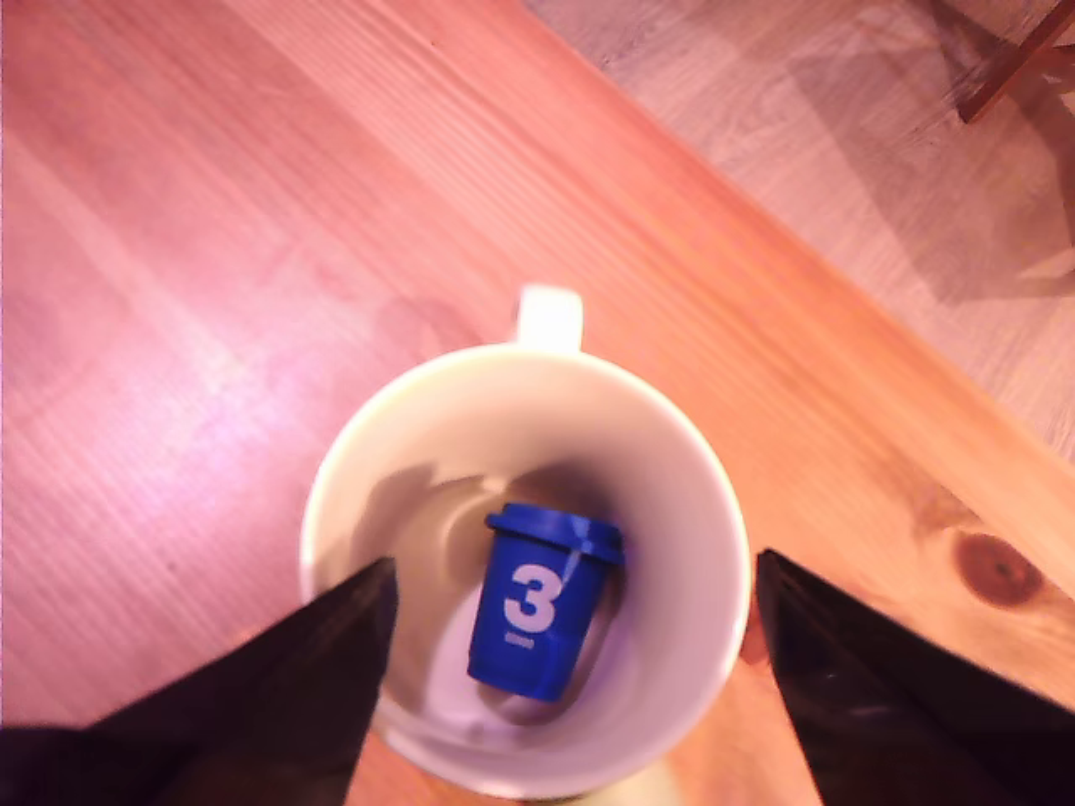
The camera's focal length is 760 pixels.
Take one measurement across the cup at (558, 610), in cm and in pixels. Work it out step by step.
True span ≈ 8.0 cm
Opposite edges: (396, 378), (659, 754)
Apparent span = √((659 − 396)² + (754 − 378)²) = 459 px
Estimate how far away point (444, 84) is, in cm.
26.7
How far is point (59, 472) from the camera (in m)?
0.201
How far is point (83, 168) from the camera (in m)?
0.233
